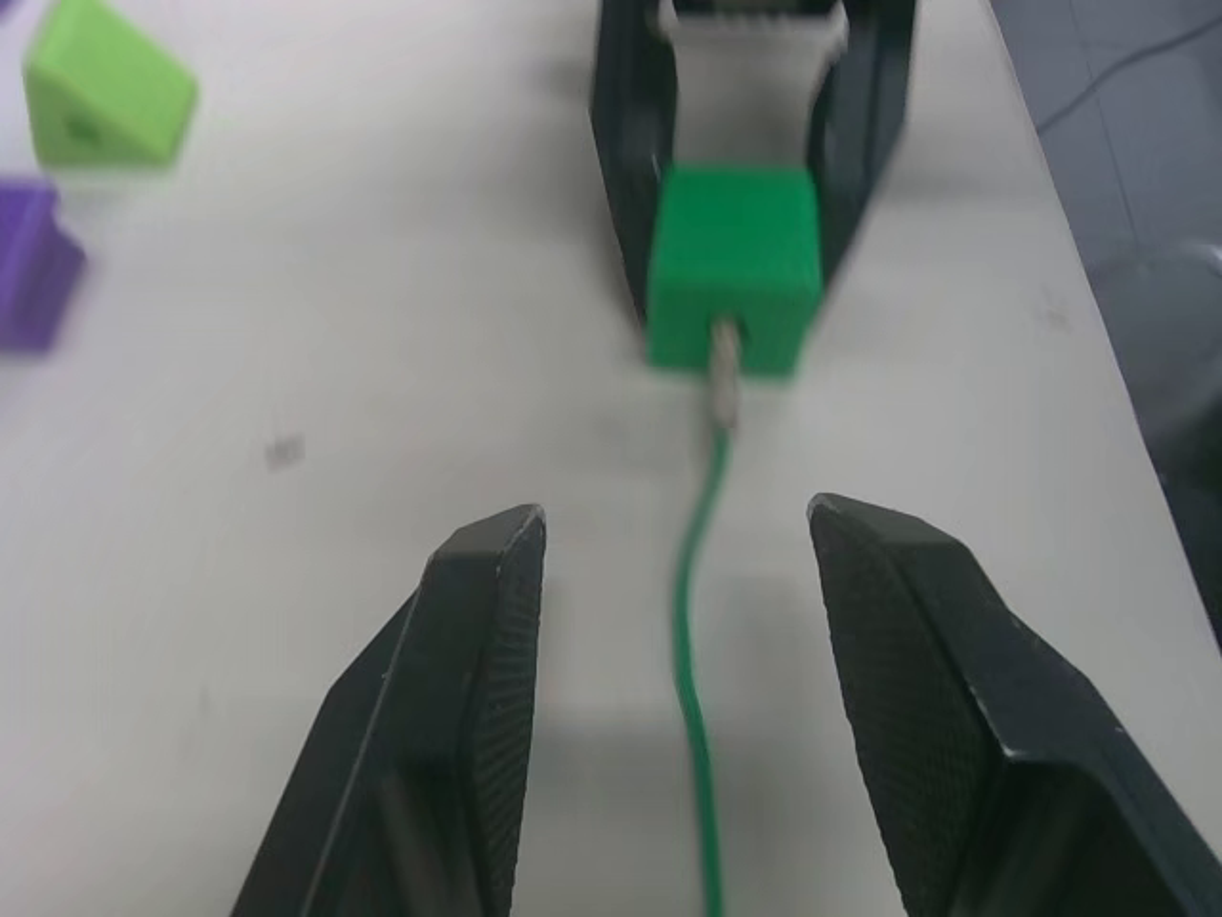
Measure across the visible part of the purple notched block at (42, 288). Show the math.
Physical size ≈ 3.2 cm
Opposite edges: (42, 182), (42, 350)
Apparent size = 350 - 182 = 168 px
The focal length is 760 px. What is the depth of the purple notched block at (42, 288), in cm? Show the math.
Distance = focal length · physical size / apparent size = 760 · 3.2 / 168 = 14.5 cm
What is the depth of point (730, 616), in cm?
12.0
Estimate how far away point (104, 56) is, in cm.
16.5
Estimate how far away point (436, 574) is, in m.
0.074
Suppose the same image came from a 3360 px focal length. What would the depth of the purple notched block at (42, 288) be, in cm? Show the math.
Distance = focal length · physical size / apparent size = 3360 · 3.2 / 168 = 64.0 cm
